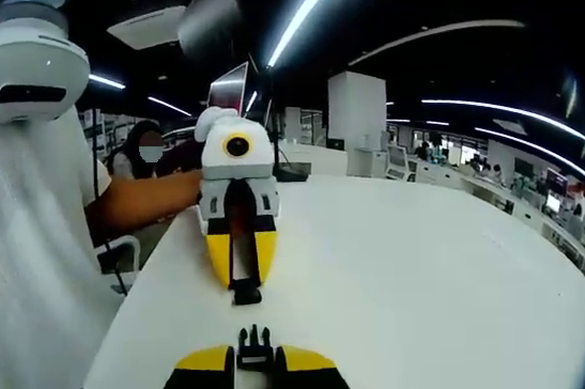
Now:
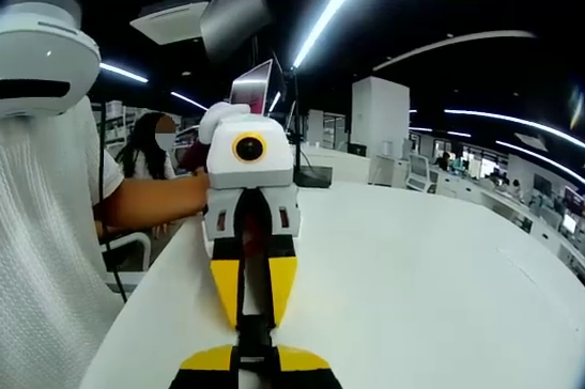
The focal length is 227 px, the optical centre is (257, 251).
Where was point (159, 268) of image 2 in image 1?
[157, 259]
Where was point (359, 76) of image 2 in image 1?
[335, 71]
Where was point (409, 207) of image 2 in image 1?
[385, 194]
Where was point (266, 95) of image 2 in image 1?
[243, 95]
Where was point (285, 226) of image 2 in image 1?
[266, 208]
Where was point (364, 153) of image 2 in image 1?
[342, 147]
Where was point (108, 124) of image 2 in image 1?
[88, 132]
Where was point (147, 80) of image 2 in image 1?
[124, 86]
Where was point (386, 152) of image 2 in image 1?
[364, 145]
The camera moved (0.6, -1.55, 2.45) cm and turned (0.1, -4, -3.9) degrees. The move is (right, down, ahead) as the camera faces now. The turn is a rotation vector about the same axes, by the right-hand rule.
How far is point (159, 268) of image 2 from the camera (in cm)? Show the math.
Match in image 1: (157, 259)
Lens distortion: too large to triangulate
Depth ≈ 21.8 cm
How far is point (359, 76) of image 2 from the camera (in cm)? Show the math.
Match in image 1: (335, 71)
Lens distortion: too large to triangulate
Depth ≈ 374.0 cm
